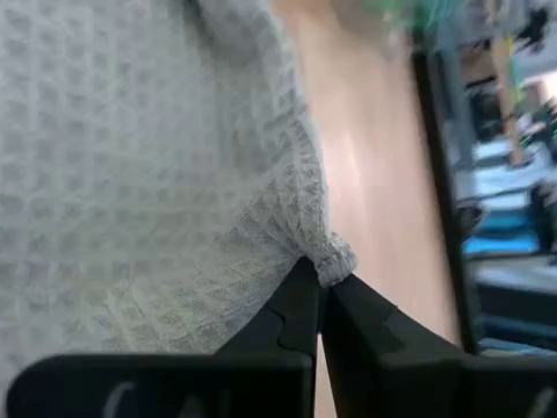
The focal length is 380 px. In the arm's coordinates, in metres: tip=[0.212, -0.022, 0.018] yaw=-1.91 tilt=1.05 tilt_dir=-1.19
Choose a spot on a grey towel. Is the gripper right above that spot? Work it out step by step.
Grey towel: at (335, 258)
Going straight down, the gripper lands at: (246, 277)
Error right in the image ≈ -0.009 m (as if seen from straight overhead; perspective puts the point's pixel right of the landing spot)
Error up in the image ≈ 0.003 m
Image right, in the arm's axes = (cos(yaw), sin(yaw)) = (cos(-1.91), sin(-1.91)) = (-0.333, -0.943)
Image up, in the arm's axes = (-sin(yaw), cos(yaw)) = (0.943, -0.333)
Move = error right × image right + error up × image up = -0.009 × (-0.333, -0.943) + 0.003 × (0.943, -0.333) = (0.006, 0.007) m
Goal = tip + move = (0.212, -0.022) + (0.006, 0.007) = (0.218, -0.015) m
Length of the move = √(0.006² + 0.007²) = 0.009 m
Lined up (within 0.02 m)? 0.009 < 0.02, so yes
